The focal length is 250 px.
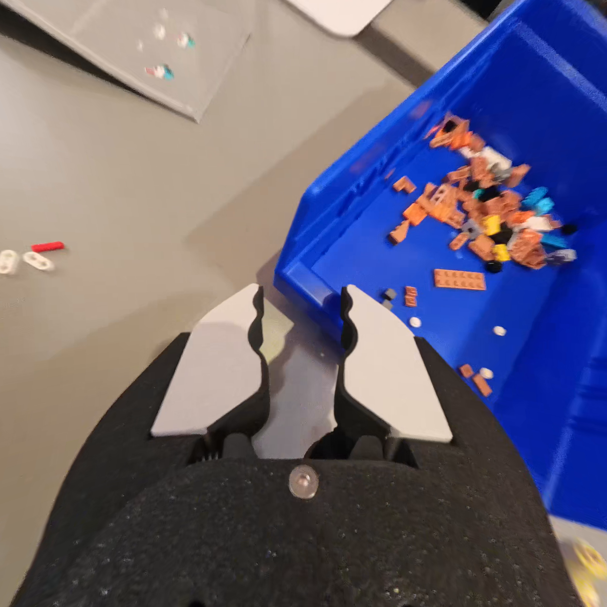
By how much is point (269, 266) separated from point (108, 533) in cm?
16.7

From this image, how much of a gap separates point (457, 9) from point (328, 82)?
0.252 meters

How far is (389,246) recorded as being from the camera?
0.719 feet

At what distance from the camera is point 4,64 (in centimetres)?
18.8

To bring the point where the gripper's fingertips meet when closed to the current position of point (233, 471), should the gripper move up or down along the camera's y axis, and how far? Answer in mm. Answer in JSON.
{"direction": "down", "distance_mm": 42}

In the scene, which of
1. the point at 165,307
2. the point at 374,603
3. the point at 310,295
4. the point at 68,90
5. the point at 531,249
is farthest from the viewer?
the point at 531,249

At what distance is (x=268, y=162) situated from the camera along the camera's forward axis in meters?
0.218

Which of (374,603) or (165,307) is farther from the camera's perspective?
(165,307)

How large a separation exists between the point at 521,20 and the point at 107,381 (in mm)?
400

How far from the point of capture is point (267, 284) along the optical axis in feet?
0.630

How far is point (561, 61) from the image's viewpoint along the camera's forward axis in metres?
0.203

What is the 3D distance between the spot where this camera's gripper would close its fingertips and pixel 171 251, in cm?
10.6

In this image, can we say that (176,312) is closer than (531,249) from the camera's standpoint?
Yes

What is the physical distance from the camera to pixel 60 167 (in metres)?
0.179

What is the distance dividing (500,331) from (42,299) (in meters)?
0.336

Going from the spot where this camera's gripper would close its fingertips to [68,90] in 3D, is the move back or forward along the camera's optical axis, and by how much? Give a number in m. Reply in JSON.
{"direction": "forward", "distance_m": 0.049}

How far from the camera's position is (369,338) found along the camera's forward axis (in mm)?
92

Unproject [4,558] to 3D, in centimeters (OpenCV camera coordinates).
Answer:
(-15.1, 12.9, 12.9)

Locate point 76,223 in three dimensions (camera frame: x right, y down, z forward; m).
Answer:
(-0.154, -0.055, 0.173)

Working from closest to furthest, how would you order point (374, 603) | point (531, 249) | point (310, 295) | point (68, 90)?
point (374, 603) → point (310, 295) → point (68, 90) → point (531, 249)

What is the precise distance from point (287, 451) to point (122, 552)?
0.141 m

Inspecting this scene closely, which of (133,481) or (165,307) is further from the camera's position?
(165,307)

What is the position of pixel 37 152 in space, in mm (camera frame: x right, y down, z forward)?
(-186, -105, 178)

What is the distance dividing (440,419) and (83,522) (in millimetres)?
79

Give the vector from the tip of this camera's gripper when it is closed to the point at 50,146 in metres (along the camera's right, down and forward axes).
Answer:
(-0.180, -0.104, 0.037)

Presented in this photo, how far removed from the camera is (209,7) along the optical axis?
9.37 inches

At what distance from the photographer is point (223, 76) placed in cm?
22.8
